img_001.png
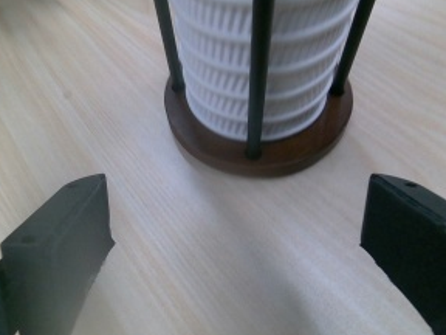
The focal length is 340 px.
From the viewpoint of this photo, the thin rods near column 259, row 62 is 0.122 m away.
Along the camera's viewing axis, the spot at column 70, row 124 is 0.198 m out.
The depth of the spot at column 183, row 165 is 0.182 m.
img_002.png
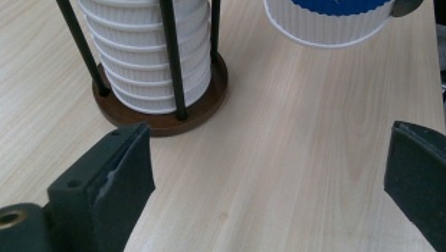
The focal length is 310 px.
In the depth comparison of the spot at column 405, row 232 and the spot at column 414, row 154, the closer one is the spot at column 414, row 154.
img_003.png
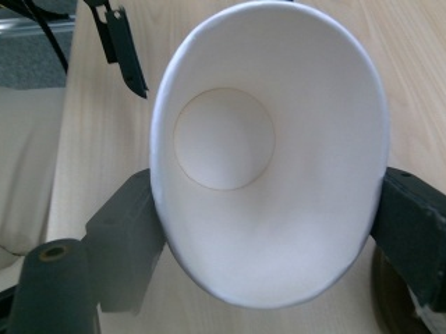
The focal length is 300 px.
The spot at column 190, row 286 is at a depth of 0.170 m.
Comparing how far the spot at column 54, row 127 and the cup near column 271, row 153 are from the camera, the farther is the spot at column 54, row 127.
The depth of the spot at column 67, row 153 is 0.208 m.
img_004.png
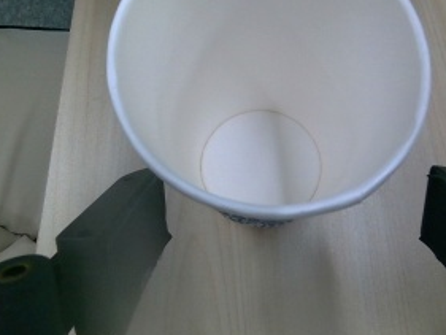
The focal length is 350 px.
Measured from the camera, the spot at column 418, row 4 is 0.190 m away.
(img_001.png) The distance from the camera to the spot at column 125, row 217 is 0.167 m.
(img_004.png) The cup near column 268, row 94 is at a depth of 0.151 m.
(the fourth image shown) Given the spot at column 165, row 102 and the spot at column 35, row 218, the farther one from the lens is the spot at column 35, row 218.
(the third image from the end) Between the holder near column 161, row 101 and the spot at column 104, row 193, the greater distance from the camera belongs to the holder near column 161, row 101.
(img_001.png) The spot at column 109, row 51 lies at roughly 0.230 m from the camera.
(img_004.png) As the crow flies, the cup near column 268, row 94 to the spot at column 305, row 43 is 0.052 m.
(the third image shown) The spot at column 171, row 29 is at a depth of 0.267 m.
